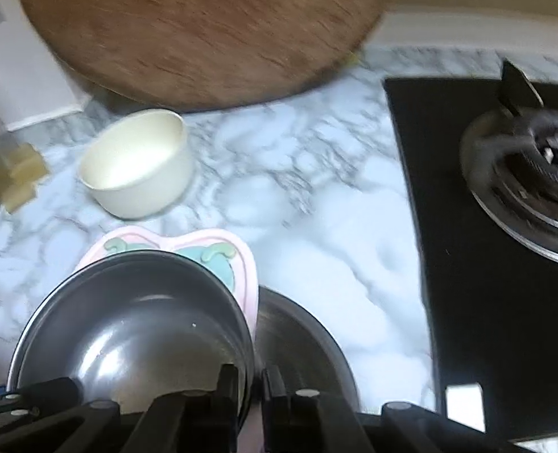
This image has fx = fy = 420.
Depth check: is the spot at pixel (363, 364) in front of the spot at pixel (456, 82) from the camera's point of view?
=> Yes.
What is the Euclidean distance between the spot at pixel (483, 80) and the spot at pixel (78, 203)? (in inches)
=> Around 19.4 in.
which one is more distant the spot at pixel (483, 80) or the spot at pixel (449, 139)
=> The spot at pixel (483, 80).
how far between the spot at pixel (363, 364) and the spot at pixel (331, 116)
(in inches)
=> Around 10.9 in.
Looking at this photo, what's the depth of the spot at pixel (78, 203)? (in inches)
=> Around 17.0 in.
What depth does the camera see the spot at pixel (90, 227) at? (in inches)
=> Around 15.9 in.
